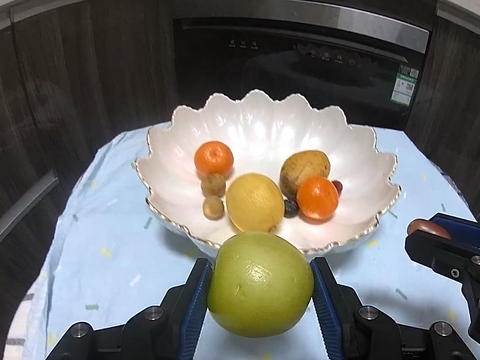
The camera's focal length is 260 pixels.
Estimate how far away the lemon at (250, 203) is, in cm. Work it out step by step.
True size ≈ 5.3 cm
Endpoints: (226, 203), (284, 203)
Apparent size = 284 − 226 = 58 px
Depth = focal length × true size / apparent size = 260 × 5.3 / 58 = 23.8 cm
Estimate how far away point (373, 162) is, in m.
0.295
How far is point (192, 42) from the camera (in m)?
0.549
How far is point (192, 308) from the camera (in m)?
0.084
